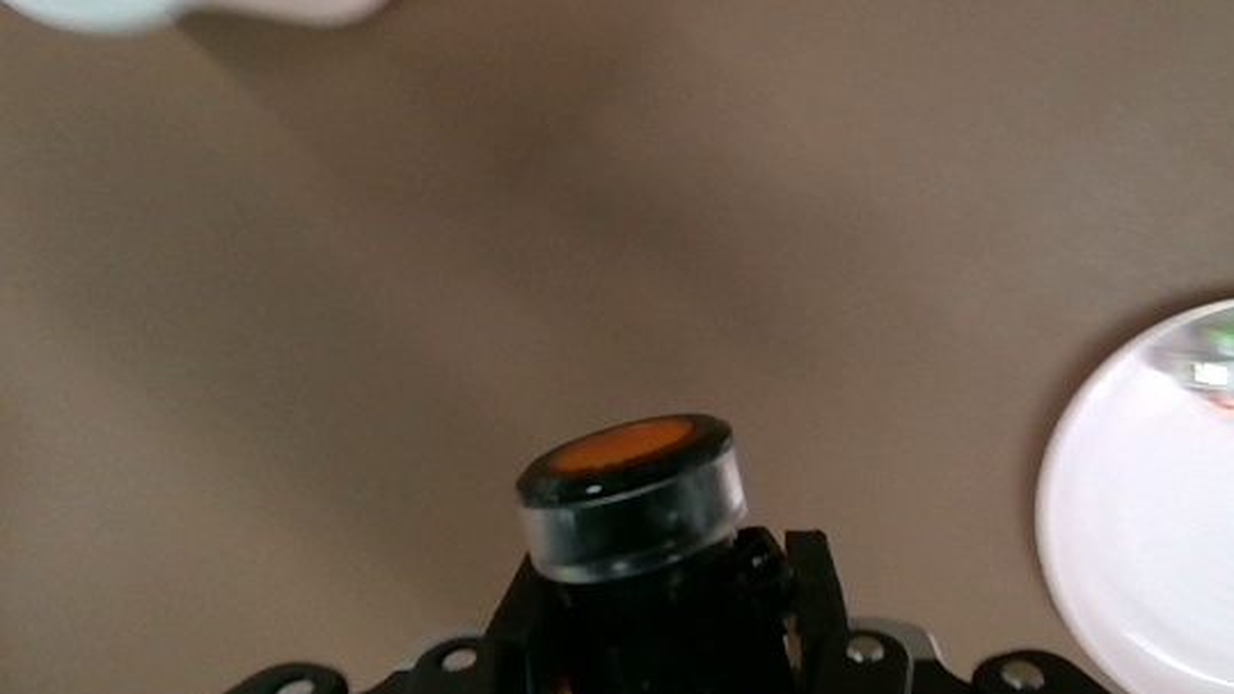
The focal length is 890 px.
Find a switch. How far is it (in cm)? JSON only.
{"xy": [635, 500], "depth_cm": 12.5}
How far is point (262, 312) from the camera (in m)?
0.452
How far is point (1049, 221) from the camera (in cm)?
37.7
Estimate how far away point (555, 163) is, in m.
0.418
